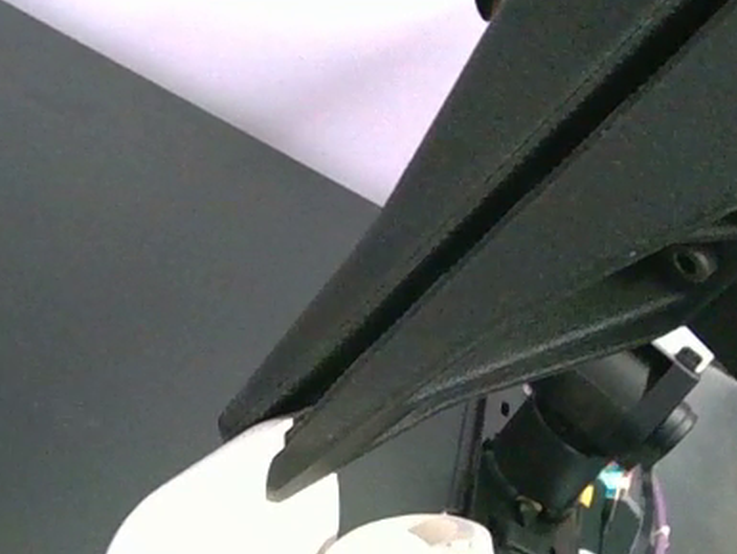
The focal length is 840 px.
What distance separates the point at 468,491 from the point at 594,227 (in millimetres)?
443

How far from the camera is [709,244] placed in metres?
0.12

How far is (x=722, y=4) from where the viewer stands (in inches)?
3.87

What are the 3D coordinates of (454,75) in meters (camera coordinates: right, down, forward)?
(0.074, -0.174, 0.717)

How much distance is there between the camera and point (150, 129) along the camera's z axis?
2.222 ft

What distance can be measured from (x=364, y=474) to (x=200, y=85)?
432mm

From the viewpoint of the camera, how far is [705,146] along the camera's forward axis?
9.1 cm

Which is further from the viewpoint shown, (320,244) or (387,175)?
(387,175)

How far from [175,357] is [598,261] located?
426mm

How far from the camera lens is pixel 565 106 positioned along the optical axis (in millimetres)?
100

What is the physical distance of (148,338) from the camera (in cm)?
49.7

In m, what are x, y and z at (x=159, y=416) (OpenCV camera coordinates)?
(-0.114, 0.076, 0.454)

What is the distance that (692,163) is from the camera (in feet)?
0.30

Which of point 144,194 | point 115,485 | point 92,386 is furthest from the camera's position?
point 144,194

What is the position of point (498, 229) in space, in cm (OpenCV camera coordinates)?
(1.6, -0.6, 10.3)

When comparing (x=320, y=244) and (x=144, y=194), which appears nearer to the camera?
(x=144, y=194)

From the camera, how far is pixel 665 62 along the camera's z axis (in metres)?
0.10

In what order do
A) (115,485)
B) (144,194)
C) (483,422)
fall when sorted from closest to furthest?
1. (115,485)
2. (483,422)
3. (144,194)

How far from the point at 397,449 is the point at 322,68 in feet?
1.21

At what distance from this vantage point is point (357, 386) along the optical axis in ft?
0.36

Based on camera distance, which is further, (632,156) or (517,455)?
(517,455)

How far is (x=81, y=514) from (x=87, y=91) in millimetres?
405

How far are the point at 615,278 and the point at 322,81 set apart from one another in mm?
647
